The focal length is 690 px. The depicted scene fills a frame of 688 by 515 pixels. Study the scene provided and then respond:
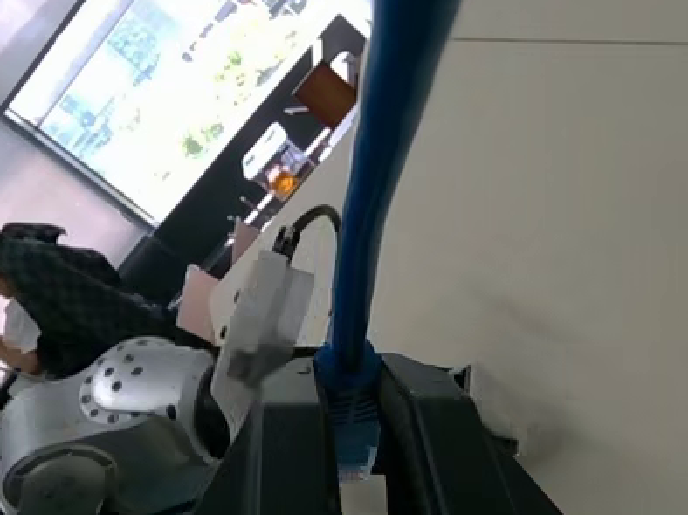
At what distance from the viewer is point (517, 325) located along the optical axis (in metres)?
0.36

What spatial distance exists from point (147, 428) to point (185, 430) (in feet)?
0.07

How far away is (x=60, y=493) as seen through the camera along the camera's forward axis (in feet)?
1.03

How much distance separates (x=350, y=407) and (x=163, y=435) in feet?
0.82

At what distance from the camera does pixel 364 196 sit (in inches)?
2.77

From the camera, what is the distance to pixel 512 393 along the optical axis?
1.076ft

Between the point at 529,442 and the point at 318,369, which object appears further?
the point at 529,442

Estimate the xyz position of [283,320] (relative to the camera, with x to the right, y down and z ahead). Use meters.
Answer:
(-0.021, 0.022, 0.241)

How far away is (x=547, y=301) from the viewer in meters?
0.35

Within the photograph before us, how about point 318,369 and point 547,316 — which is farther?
point 547,316

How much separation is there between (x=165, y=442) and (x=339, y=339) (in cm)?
25.9

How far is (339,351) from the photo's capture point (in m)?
0.09

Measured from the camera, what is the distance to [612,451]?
268 mm

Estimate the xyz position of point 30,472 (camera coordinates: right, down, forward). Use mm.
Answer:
(-151, 103, 312)

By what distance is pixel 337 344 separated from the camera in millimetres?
92

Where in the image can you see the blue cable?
(418, 107)

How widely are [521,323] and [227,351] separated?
17.4cm

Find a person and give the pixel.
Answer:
(61, 308)
